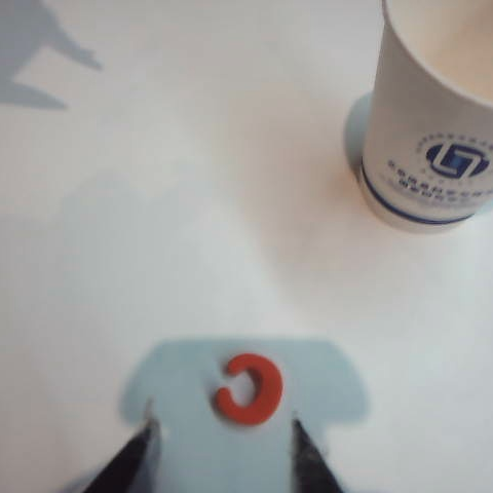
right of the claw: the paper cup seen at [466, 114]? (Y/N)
Y.
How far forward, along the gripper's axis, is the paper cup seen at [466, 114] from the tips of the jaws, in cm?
6.2 cm.
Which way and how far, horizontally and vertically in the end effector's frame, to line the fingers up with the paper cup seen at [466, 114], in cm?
Right 6.0 cm; up 4.6 cm.
